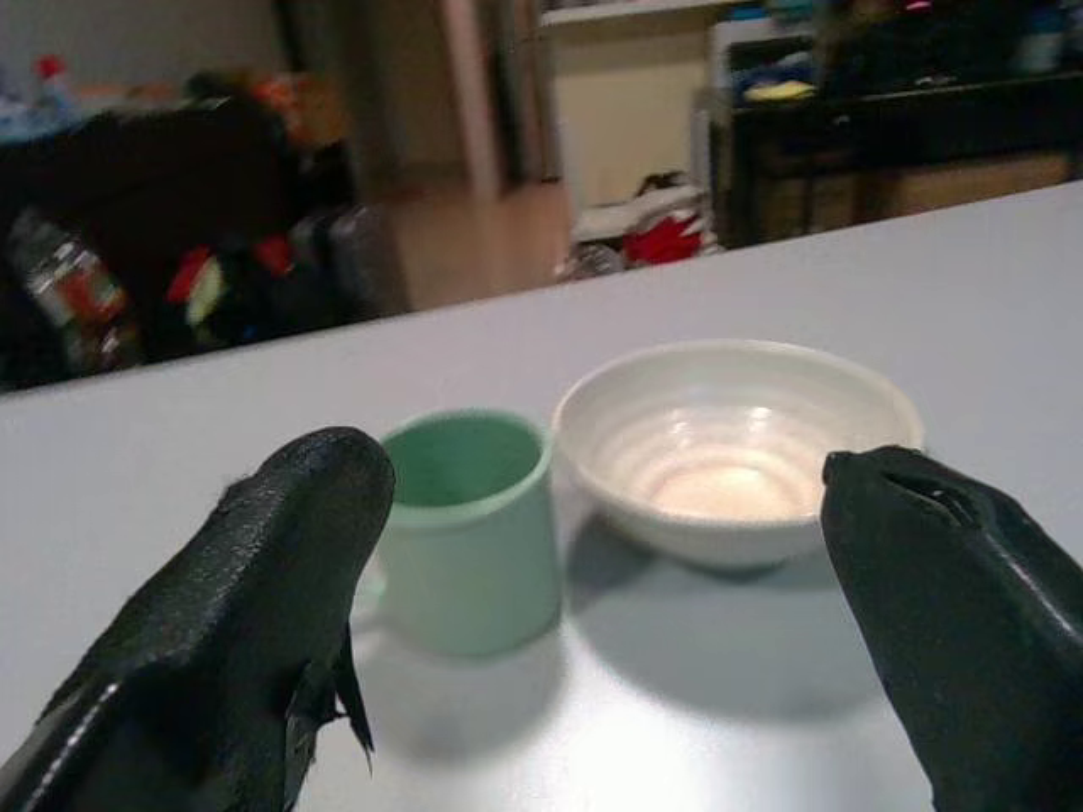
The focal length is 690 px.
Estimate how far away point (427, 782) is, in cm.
24.5
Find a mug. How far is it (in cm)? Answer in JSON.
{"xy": [466, 526], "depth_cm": 25.7}
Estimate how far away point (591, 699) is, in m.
0.267
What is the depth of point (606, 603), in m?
0.308
